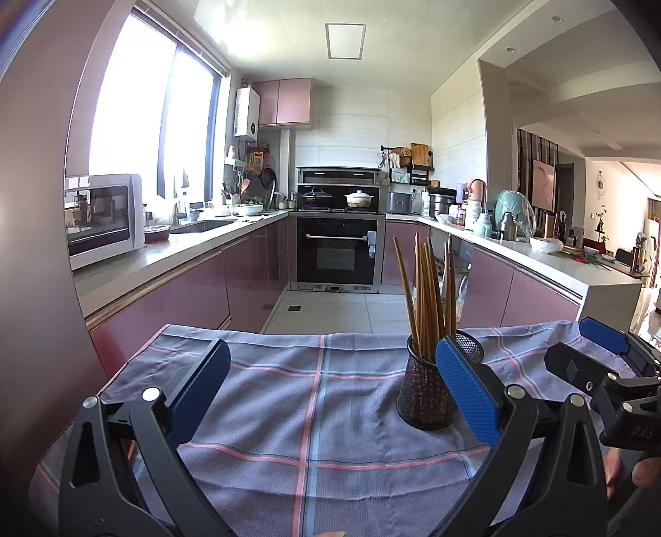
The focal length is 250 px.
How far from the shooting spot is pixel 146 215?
1108 mm

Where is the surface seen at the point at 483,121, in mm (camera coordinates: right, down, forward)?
(1145, -1102, 1439)

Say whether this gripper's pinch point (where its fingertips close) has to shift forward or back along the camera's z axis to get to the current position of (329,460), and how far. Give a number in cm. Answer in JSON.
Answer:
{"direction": "forward", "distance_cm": 7.1}

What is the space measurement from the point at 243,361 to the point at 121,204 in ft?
2.048

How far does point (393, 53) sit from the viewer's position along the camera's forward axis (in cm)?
160.0

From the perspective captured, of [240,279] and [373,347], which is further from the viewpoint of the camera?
[240,279]

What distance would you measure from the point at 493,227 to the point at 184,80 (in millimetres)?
2554

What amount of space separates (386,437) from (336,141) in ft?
9.468

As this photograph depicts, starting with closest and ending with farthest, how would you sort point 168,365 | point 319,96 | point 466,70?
1. point 168,365
2. point 466,70
3. point 319,96

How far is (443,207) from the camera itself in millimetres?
1987

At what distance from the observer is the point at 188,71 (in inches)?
50.83

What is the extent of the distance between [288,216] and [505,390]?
2383 mm

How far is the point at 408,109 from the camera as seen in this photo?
8.116 ft

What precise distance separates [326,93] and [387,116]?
2.475ft

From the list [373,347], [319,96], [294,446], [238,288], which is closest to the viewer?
[294,446]

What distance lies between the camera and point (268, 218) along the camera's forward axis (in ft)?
5.450

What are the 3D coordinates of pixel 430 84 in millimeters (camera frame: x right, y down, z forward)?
(1063, -1988, 2079)

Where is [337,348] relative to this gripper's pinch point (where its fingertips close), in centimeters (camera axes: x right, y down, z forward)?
(0.8, 9.6, 26.5)

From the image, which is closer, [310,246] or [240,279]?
[240,279]

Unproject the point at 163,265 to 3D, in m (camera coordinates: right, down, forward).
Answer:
(-0.469, -0.005, 0.595)

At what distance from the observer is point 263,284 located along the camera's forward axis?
1.680 metres

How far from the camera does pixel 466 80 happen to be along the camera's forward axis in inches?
59.98

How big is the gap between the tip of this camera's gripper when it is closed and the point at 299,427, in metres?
0.186

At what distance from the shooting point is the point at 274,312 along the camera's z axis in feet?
6.694

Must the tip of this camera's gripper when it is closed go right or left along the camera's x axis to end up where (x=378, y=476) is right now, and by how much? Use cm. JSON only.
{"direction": "right", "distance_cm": 4.5}

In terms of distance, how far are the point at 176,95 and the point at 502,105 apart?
2.472m

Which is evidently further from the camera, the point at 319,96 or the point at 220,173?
the point at 319,96
